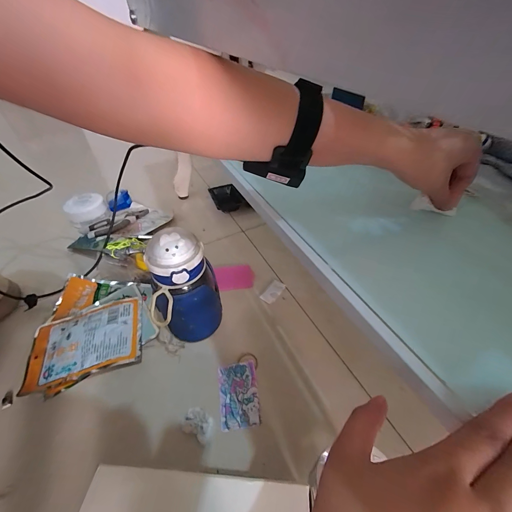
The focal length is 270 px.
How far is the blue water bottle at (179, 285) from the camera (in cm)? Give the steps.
Edge pixels: (175, 227), (190, 342)
True size ~ 16.7 cm
Size in the image = sqrt((190 - 175)**2 + (342 - 227)**2) = 116 px
Depth = focal length * true size / size in the image = 270 * 16.7 / 116 = 38.9 cm
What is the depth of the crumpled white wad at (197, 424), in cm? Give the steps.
Edge pixels: (185, 414), (212, 434)
True size ~ 4.2 cm
Size in the image = sqrt((212 - 185)**2 + (434 - 414)**2) = 34 px
Depth = focal length * true size / size in the image = 270 * 4.2 / 34 = 33.4 cm
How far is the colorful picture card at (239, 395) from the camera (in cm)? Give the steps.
Edge pixels: (236, 362), (241, 429)
True size ~ 9.3 cm
Size in the image = sqrt((241 - 236)**2 + (429 - 362)**2) = 67 px
Depth = focal length * true size / size in the image = 270 * 9.3 / 67 = 37.5 cm
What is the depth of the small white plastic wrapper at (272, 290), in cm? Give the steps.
Edge pixels: (281, 282), (265, 302)
True size ~ 4.9 cm
Size in the image = sqrt((281 - 265)**2 + (302 - 282)**2) = 26 px
Depth = focal length * true size / size in the image = 270 * 4.9 / 26 = 50.9 cm
